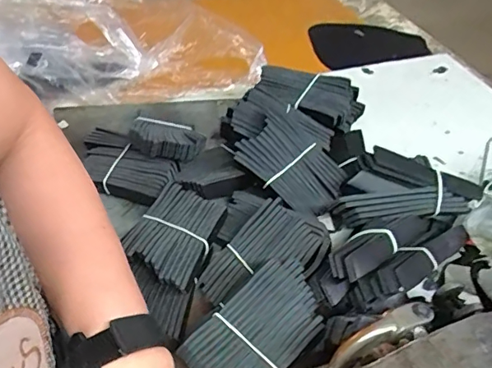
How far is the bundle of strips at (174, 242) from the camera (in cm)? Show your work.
Edges: (222, 200), (160, 281)
True span ≈ 9.3 cm
Apparent span = √((222 − 160)² + (281 − 200)²) = 102 px
Focal length ≈ 470 px
Distance from the camera = focal length × true span ÷ apparent span = 470 × 9.3 ÷ 102 = 42.9 cm
